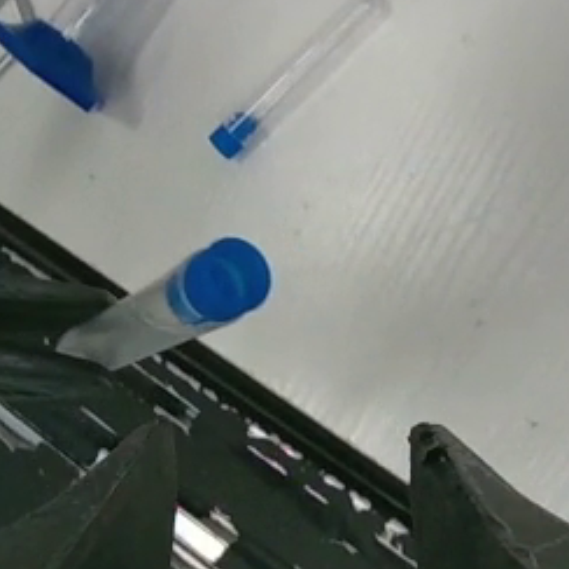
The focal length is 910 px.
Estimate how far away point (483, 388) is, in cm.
32.8
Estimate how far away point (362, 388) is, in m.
0.345
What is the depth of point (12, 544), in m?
0.095
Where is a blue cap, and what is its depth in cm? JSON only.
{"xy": [31, 43], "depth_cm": 34.9}
